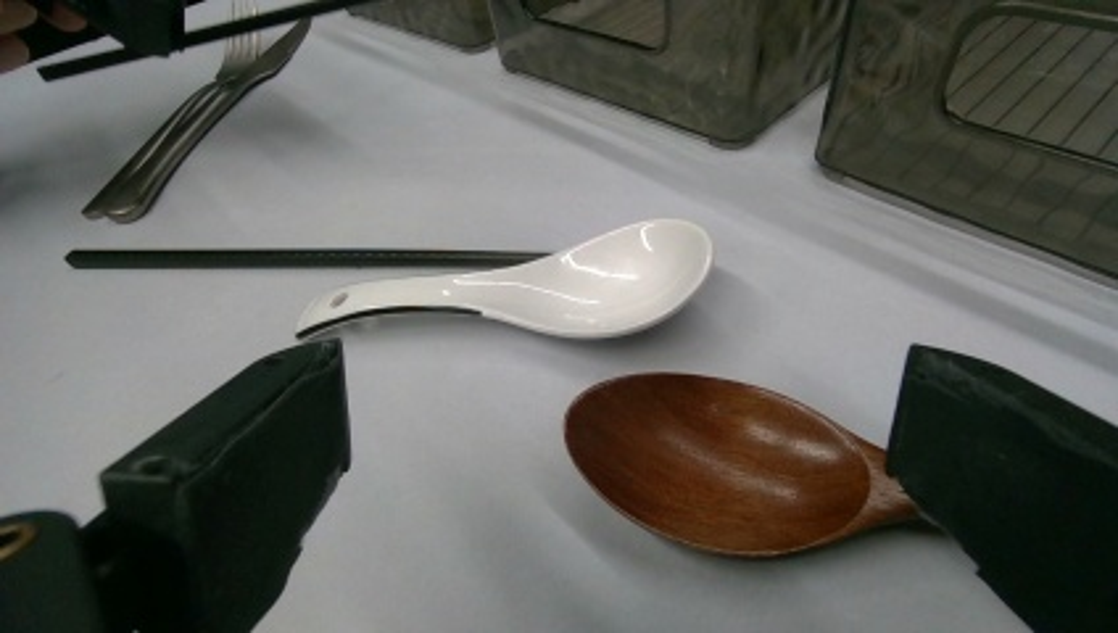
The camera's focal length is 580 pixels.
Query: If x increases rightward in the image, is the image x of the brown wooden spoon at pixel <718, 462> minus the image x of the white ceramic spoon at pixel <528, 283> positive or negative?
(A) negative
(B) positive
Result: B
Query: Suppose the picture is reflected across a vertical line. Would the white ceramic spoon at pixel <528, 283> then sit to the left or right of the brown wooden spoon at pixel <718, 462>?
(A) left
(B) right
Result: B
